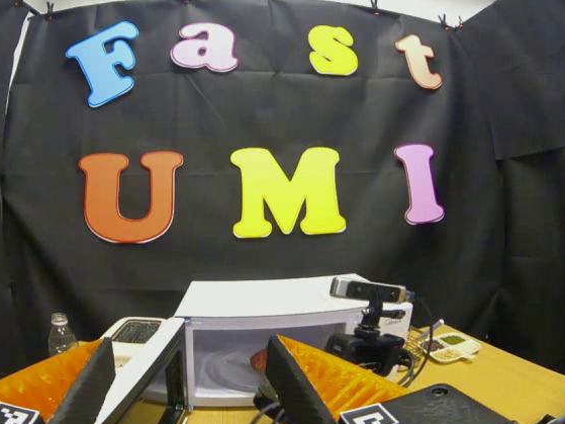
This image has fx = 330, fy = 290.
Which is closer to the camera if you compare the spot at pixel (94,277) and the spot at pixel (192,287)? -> The spot at pixel (192,287)
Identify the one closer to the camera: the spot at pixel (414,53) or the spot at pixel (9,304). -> The spot at pixel (9,304)
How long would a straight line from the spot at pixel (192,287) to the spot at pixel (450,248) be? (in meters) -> Around 0.842 m
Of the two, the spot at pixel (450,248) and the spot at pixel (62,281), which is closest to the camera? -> The spot at pixel (62,281)
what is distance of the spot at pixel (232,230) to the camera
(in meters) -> Around 0.884 m
